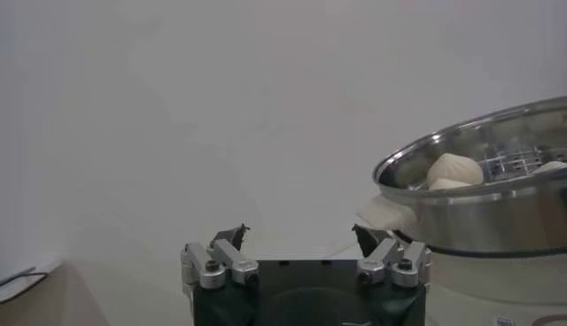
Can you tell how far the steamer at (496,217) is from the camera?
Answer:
around 265 millimetres
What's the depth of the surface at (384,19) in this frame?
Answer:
around 649 millimetres
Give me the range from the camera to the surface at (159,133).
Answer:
around 612 millimetres
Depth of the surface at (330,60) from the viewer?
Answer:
around 648 millimetres
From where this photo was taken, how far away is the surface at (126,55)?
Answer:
around 579 millimetres
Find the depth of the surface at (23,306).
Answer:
around 610 millimetres
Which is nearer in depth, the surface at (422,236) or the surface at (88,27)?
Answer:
the surface at (422,236)
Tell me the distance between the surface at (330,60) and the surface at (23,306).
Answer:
around 841 millimetres
